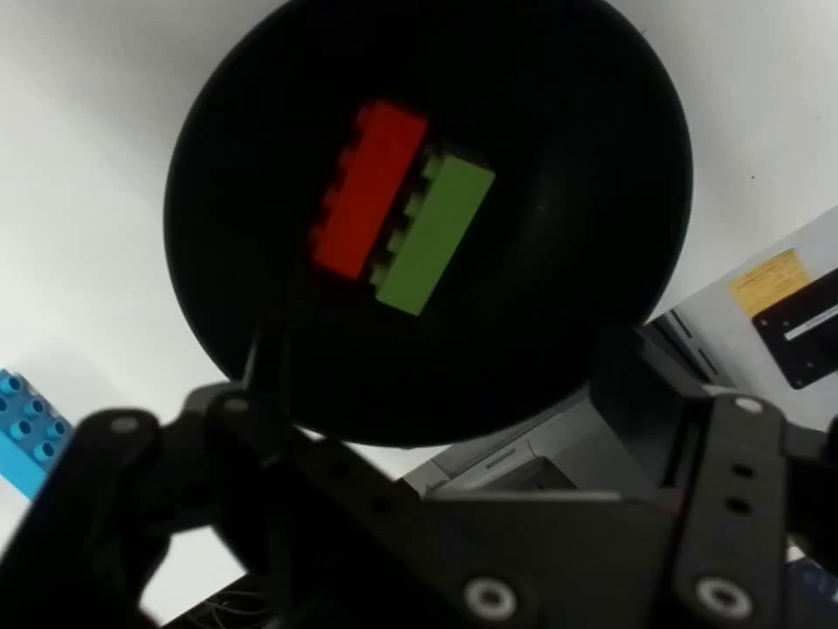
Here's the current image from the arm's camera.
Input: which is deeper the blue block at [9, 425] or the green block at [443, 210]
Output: blue block
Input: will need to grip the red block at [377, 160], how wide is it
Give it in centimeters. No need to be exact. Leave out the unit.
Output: 2
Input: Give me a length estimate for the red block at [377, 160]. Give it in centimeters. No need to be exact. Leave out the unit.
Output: 6
